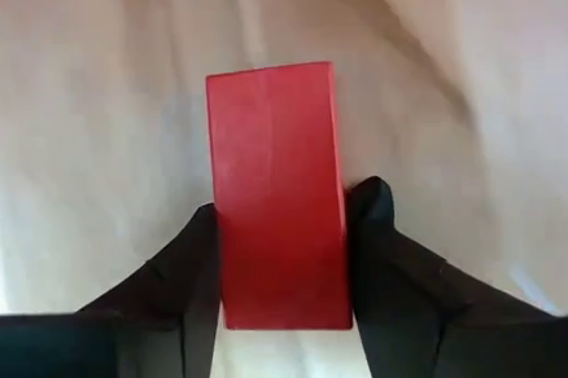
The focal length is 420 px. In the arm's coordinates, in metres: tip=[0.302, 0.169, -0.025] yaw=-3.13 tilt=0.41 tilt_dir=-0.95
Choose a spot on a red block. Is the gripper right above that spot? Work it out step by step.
Red block: at (278, 187)
Where the gripper would land: (292, 232)
Offset right in the picture: about -0.001 m
Offset up in the picture: about 0.013 m
Picture right, in the arm's axes = (cos(yaw), sin(yaw)) = (cos(-3.13), sin(-3.13)) = (-1.000, -0.012)
Picture up, in the arm's axes = (-sin(yaw), cos(yaw)) = (0.012, -1.000)
Move = offset right * picture right + offset up * picture up = -0.001 * (-1.000, -0.012) + 0.013 * (0.012, -1.000) = (0.001, -0.013) m
New position = tip + move = (0.302, 0.169) + (0.001, -0.013) = (0.303, 0.156) m
Distance to move = sqrt(0.001^2 + (-0.013)^2) = 0.013 m
Lined up (within 0.02 m)? 0.013 < 0.02, so yes
